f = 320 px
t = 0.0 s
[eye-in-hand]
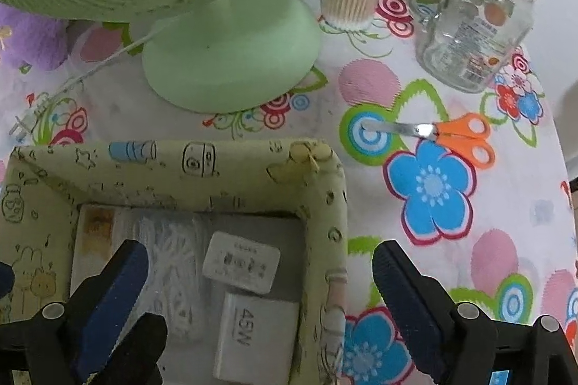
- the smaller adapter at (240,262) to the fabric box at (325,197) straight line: 6 cm
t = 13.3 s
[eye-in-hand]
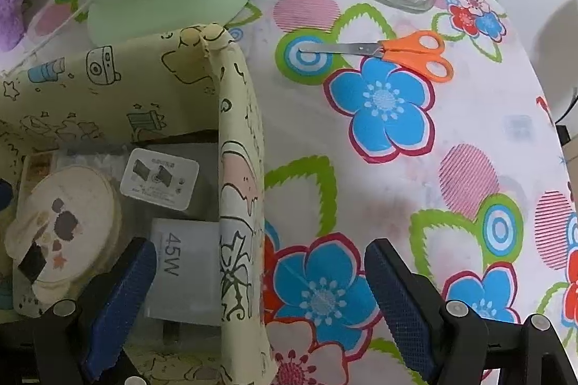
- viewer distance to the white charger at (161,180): 15 cm
